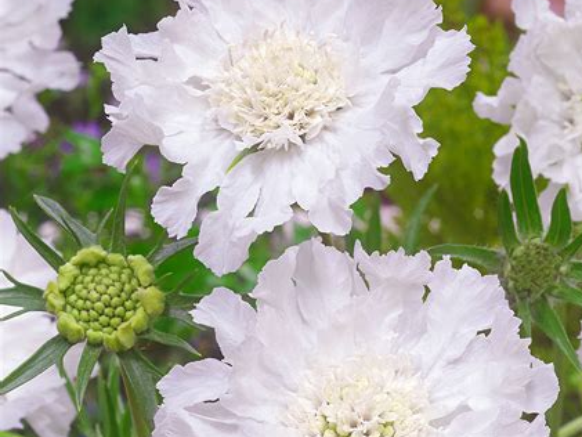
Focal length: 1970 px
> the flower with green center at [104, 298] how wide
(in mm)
22 mm
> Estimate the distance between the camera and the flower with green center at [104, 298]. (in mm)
359 mm
